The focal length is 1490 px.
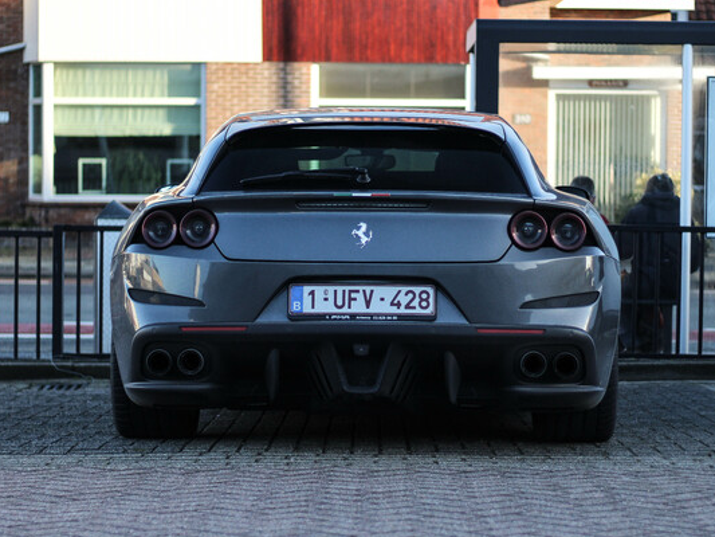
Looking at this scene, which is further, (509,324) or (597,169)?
(597,169)

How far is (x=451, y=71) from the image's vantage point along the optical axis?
1029 inches

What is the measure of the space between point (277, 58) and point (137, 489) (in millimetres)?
21102

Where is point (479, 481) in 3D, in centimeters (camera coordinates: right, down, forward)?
(47, 81, 569)

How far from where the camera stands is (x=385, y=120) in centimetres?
665

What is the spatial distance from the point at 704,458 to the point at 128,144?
839 inches

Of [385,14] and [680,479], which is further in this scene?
[385,14]

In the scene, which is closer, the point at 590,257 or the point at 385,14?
the point at 590,257

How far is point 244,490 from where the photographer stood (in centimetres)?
547

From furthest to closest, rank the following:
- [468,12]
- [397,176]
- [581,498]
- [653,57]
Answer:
1. [468,12]
2. [653,57]
3. [397,176]
4. [581,498]

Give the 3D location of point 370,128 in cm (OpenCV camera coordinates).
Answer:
(6, -63, 664)

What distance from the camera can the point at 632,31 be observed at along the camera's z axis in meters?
11.0

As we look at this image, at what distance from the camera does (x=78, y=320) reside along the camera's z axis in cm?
966

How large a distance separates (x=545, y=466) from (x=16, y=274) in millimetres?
5059

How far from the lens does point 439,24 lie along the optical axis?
25.9 m

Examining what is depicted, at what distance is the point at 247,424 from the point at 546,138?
5394 millimetres

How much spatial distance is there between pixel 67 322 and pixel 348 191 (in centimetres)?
1028

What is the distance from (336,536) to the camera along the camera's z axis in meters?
4.68

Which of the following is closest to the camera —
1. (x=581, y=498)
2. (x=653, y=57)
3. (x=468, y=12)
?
(x=581, y=498)

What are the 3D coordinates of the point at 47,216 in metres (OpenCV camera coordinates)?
(-5.52, -0.92, 26.46)

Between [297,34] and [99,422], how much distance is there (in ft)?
62.9

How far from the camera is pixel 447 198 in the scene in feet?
19.9

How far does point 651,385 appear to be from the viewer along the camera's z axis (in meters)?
9.32
